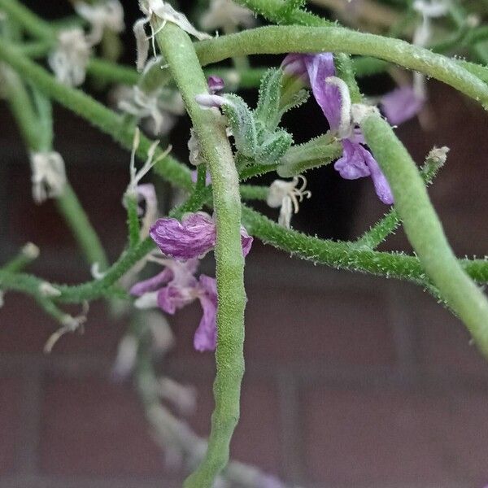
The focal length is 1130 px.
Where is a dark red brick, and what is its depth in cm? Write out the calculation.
Pixel: (376, 438)
Edges: (304, 432), (485, 450)
Size in the image = sqrt((485 - 304)^2 + (450 - 432)^2) = 182 px
Actual size ≈ 15.0 cm
Distance from the camera = focal length * actual size / size in the image = 1130 * 15.0 / 182 = 93.1 cm
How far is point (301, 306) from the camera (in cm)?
97.3
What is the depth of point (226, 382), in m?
0.345
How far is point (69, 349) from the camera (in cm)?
92.1
